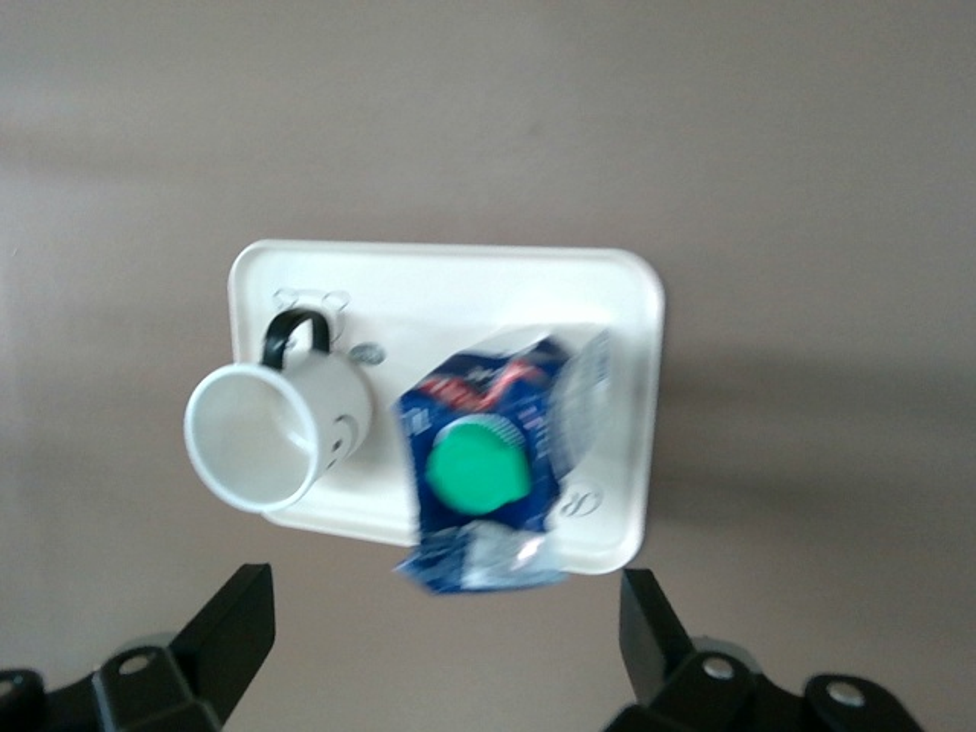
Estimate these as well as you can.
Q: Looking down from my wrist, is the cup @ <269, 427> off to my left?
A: Yes.
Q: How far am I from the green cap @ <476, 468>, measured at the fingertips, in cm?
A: roughly 4.8 cm
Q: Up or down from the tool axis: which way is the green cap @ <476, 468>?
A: Shift up.
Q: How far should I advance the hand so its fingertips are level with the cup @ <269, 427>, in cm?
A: 26.5 cm or so.
